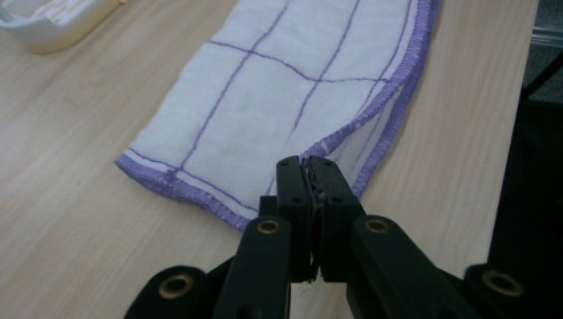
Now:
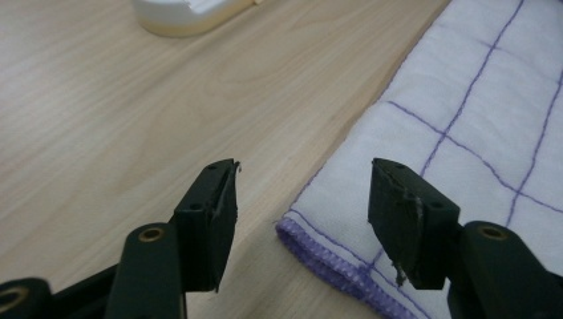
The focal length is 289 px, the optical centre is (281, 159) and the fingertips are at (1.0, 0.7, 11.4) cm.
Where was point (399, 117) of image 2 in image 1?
[214, 51]
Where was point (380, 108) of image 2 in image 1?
[200, 49]
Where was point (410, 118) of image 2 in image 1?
[223, 48]
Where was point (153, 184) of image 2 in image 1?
[35, 166]
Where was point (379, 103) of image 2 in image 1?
[201, 45]
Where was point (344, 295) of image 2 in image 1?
[177, 202]
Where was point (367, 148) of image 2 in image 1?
[186, 83]
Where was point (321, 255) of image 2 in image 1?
[141, 172]
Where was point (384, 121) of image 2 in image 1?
[201, 58]
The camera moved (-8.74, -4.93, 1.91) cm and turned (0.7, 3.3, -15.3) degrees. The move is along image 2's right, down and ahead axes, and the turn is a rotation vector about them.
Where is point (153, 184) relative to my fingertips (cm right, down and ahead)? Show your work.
In image 1: (35, 166)
Lens distortion: small
Corrected for the turn = (35, 166) rotated by (-0.7, -3.3, 15.3) degrees = (12, 99)
Parallax in x = 12 - 153 = -141 px
Pixels from centre = 12 - 281 = -269 px
Depth = (focal length × move right - pixels from centre × move ahead) / parallax = (289 × (-8.74) - (-269) × 1.91) / (-141) = (-2525.86 - (-513.79)) / (-141) = -2012.07 / (-141) = 14.3 cm
Right of the camera = (x - centre x) × depth / focal length = (153 - 281) × 14.3 / 289 = -6.3 cm
Down from the camera = (y - centre y) × depth / focal length = (184 - 159) × 14.3 / 289 = 1.2 cm
From the fingertips = (right, down, depth) - fingertips = (-6.3, 1.2, 14.3) - (1.0, 0.7, 11.4) = (-7.3, 0.5, 2.9) cm
Between the fingers? no
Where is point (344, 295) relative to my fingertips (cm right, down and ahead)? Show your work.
In image 1: (177, 202)
Lens distortion: small
Corrected for the turn = (177, 202) rotated by (-0.7, -3.3, 15.3) degrees = (149, 175)
Parallax in x = 149 - 344 = -195 px
Pixels from centre = 149 - 281 = -132 px
Depth = (focal length × move right - pixels from centre × move ahead) / parallax = (289 × (-8.74) - (-132) × 1.91) / (-195) = (-2525.86 - (-252.12)) / (-195) = -2273.74 / (-195) = 11.7 cm
Right of the camera = (x - centre x) × depth / focal length = (344 - 281) × 11.7 / 289 = 2.6 cm
Down from the camera = (y - centre y) × depth / focal length = (295 - 159) × 11.7 / 289 = 5.5 cm
From the fingertips = (right, down, depth) - fingertips = (2.6, 5.5, 11.7) - (1.0, 0.7, 11.4) = (1.6, 4.8, 0.3) cm
Between the fingers? no
